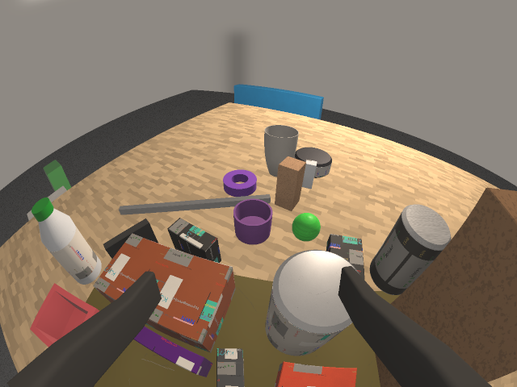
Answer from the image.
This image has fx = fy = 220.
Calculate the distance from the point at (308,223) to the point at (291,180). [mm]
77

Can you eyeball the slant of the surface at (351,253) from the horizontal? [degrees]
0

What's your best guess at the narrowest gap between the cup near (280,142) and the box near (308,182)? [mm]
28

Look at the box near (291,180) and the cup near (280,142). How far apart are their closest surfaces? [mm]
45

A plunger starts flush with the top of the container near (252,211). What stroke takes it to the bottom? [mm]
34

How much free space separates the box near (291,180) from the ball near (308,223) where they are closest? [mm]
36

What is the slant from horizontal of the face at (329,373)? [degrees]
0

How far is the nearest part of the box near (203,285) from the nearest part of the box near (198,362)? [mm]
7

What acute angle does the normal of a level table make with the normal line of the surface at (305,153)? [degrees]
0

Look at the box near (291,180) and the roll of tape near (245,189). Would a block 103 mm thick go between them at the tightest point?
No.

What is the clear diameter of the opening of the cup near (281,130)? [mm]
64

